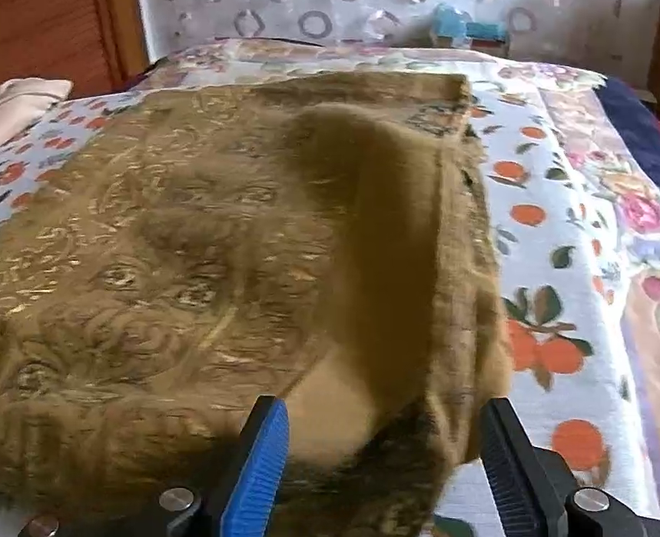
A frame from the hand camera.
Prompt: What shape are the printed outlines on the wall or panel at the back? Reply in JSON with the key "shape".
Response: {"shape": "ring"}

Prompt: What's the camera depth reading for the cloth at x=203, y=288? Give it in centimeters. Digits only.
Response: 21.0

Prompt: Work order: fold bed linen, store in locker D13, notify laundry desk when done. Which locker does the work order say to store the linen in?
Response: The work order says to store it in locker D13.

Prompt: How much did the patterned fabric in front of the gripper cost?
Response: Can't tell from the photo.

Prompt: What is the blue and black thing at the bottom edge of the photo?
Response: A gripper finger.

